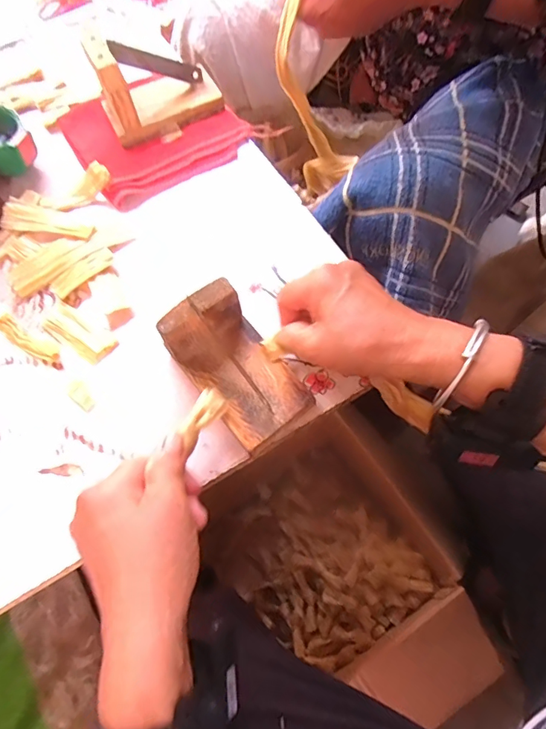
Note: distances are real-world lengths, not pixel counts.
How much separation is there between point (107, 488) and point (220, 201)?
284 millimetres

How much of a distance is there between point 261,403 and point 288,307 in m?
0.071

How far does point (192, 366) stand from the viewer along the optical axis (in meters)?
0.351

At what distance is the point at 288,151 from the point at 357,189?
33.9 centimetres

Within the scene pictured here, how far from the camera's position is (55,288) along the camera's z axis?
0.410 meters

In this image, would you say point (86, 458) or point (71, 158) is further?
point (71, 158)

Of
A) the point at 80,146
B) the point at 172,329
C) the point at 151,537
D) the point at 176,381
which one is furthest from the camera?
the point at 80,146

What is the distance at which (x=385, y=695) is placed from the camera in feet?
1.709

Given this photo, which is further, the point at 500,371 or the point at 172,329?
the point at 172,329

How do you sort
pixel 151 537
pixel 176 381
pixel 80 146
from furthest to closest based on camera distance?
pixel 80 146
pixel 176 381
pixel 151 537

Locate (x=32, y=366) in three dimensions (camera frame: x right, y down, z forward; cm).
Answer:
(-19.3, 0.1, 38.2)

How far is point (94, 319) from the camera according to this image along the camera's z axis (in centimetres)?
39.2

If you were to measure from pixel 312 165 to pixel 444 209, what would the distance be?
22.9 cm

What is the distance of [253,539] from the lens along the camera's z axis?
73.2 centimetres

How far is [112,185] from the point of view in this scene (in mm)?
438

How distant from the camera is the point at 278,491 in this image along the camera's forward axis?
74.4cm

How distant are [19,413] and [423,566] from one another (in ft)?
1.709

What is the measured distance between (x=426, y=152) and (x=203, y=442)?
13.38 inches

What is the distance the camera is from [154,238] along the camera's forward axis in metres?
0.430

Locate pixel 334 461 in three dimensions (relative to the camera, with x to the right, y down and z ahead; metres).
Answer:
(0.098, 0.153, 0.751)

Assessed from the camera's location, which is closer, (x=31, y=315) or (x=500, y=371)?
(x=500, y=371)

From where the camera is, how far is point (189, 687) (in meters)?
0.242

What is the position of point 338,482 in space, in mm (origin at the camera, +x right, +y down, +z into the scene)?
(103, 184, 742)
